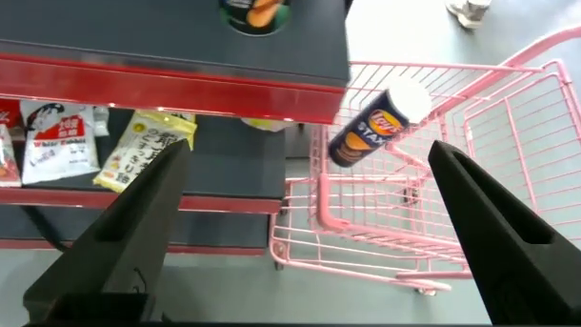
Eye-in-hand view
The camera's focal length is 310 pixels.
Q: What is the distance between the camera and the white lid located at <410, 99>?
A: Measured from the camera, the white lid located at <410, 99> is 43.7 centimeters away.
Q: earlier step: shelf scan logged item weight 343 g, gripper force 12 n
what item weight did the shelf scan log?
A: the shelf scan logged an item weight of 343 g.
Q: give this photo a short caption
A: a canister with a white lid hovers over a pink wire cart next to some snack shelves.
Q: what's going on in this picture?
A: a robot gripper is seen from above near a dark shelf of snack bags, with a dark blue canister over a wire shopping cart.
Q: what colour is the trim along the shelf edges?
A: red
